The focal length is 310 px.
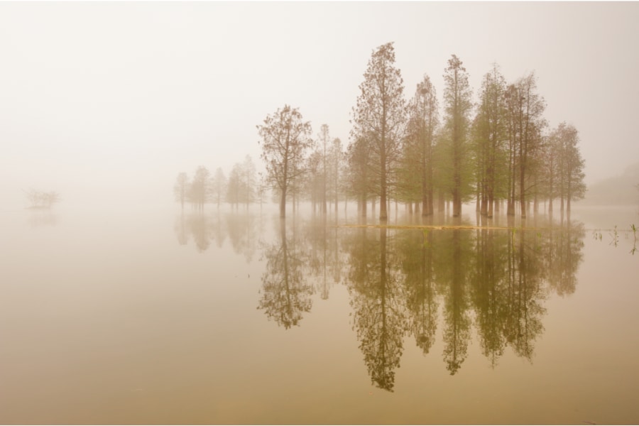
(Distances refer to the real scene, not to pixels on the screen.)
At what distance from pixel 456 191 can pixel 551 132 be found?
26.6 m

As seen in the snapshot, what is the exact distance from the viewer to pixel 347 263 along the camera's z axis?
10711mm

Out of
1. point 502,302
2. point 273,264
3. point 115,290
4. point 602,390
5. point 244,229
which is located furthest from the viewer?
point 244,229

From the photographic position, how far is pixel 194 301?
22.5 feet

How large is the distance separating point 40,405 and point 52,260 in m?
11.4

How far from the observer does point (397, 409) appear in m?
3.11

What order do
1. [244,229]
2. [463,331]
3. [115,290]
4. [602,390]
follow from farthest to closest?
[244,229], [115,290], [463,331], [602,390]

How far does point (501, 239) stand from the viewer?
636 inches

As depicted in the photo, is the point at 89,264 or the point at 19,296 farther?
the point at 89,264

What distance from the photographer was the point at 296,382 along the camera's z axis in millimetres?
3596

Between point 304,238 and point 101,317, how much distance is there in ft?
43.0

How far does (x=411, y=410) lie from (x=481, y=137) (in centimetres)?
3461

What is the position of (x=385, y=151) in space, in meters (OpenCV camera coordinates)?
(6.28, -5.81, 29.38)

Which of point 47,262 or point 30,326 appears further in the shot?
point 47,262

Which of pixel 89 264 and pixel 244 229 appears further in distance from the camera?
pixel 244 229

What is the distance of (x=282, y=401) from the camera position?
324 centimetres

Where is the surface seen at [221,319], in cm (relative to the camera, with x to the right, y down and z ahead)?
(-182, 196, 575)

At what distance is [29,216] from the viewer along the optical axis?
46.4 metres

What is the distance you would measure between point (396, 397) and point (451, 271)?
20.9 ft

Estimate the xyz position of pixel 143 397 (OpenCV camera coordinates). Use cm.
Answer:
(-189, 198, 333)

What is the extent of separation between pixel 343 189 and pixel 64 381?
42.0m

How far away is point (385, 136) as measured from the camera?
95.1 feet

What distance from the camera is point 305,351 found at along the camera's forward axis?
4.44m
